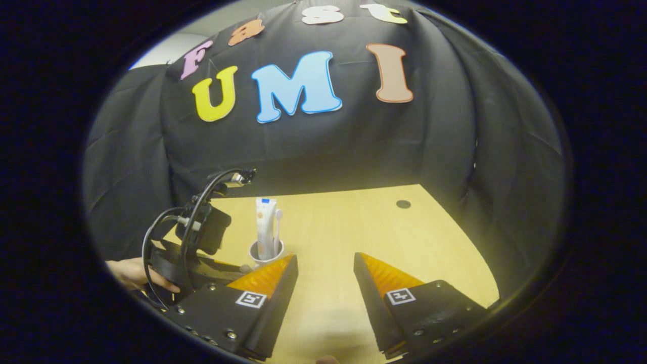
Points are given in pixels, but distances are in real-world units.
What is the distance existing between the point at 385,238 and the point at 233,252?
1.433ft

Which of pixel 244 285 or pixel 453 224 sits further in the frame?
pixel 453 224

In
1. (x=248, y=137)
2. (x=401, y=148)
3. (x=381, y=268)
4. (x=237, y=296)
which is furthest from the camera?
(x=248, y=137)

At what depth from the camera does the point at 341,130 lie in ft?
1.869

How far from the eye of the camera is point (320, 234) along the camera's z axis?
44.6 centimetres

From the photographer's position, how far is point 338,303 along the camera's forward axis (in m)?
0.238

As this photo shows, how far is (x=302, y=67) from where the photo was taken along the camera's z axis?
46.7cm

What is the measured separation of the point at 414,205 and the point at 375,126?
0.353m

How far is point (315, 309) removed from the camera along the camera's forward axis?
0.226m

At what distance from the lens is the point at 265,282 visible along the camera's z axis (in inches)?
3.59

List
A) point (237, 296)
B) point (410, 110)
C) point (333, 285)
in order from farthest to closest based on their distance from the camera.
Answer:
point (410, 110)
point (333, 285)
point (237, 296)

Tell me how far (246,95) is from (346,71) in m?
0.454

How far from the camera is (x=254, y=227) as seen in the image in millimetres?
501

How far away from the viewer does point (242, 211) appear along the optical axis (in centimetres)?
61.0

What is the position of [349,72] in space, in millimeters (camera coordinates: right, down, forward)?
(89, -467, 445)

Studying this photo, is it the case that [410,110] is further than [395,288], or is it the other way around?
[410,110]

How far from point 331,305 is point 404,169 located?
609mm

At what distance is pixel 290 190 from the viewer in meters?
0.735

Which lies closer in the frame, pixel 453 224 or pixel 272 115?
pixel 453 224

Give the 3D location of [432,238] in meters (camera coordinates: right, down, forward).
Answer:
(0.295, 0.163, 0.352)

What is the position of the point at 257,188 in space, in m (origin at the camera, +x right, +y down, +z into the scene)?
(-0.331, 0.010, 0.757)

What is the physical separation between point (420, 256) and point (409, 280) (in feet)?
1.013

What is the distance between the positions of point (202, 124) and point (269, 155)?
488 millimetres
